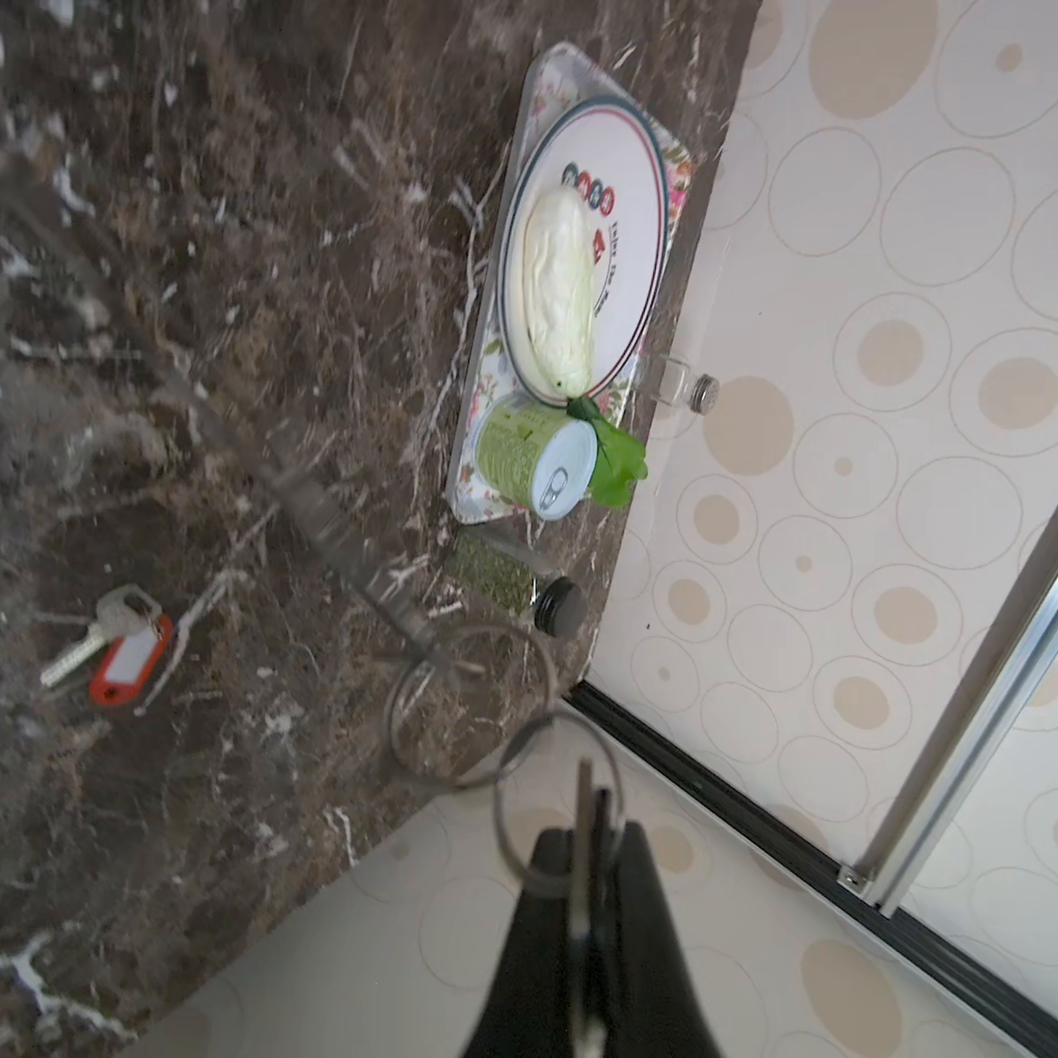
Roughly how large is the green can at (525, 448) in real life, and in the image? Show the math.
Physical span ≈ 9.1 cm
Endpoints: (483, 424), (587, 483)
Span in the image = √((587 - 483)² + (483 - 424)²) = 120 px
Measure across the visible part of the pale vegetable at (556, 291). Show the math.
Physical span ≈ 4.7 cm
Endpoints: (521, 291), (592, 291)
Span in the image = 592 - 521 = 71 px
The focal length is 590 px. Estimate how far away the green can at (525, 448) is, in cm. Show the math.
Distance = focal length × physical span / span in the image = 590 × 9.1 / 120 = 44.7 cm
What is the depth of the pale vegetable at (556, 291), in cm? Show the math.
Distance = focal length × physical span / span in the image = 590 × 4.7 / 71 = 39.1 cm
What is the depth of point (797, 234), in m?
0.59
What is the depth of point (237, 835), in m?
0.41
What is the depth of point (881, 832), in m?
0.68
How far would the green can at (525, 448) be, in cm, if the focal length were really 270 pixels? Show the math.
Distance = focal length × physical span / span in the image = 270 × 9.1 / 120 = 20.5 cm
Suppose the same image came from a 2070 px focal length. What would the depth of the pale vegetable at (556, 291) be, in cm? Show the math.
Distance = focal length × physical span / span in the image = 2070 × 4.7 / 71 = 137.0 cm
